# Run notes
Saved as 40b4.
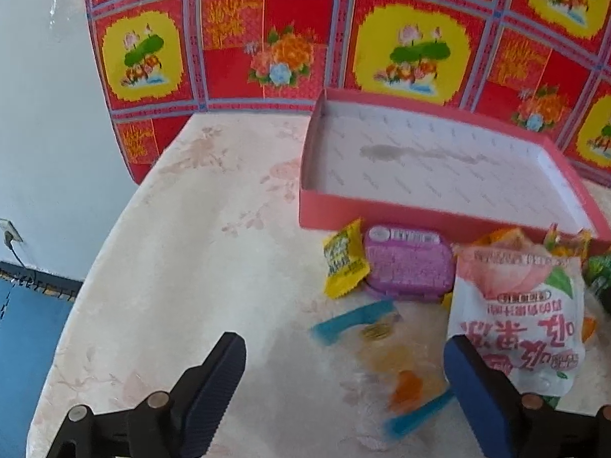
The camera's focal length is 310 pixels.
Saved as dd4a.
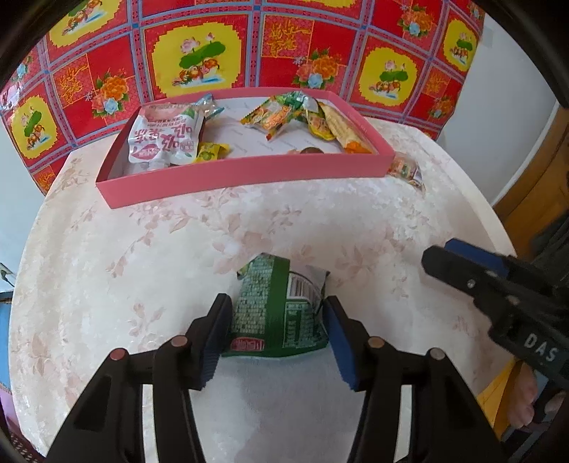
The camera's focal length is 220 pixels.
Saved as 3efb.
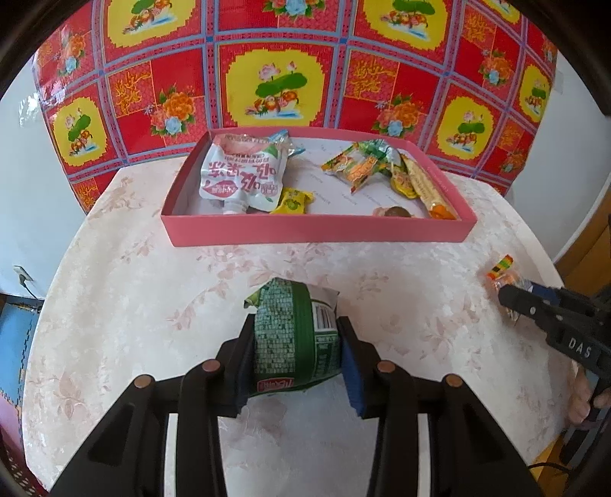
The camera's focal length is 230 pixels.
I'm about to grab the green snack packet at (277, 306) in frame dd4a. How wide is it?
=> 45 mm
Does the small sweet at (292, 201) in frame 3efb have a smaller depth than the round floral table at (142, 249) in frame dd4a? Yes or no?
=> No
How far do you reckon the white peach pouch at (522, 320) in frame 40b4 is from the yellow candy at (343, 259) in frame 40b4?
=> 94 mm
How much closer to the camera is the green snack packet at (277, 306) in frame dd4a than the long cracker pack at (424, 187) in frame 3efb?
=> 103 mm
